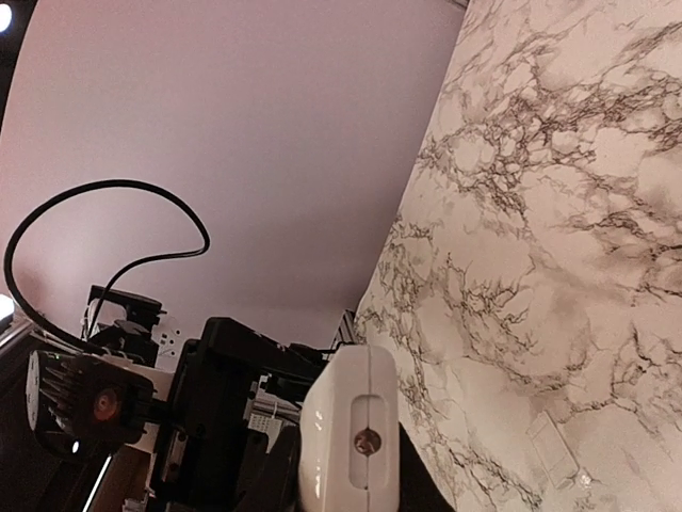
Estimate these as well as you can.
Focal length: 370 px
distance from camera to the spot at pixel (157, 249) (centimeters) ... 70.0
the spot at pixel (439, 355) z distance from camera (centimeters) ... 38.1
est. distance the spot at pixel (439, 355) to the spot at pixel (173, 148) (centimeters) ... 59.7
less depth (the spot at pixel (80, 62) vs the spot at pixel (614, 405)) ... spot at pixel (614, 405)
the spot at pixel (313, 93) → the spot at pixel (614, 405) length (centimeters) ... 67.0
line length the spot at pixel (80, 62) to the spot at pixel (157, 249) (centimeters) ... 44.5
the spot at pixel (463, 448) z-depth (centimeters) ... 28.6
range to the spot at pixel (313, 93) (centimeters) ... 66.0
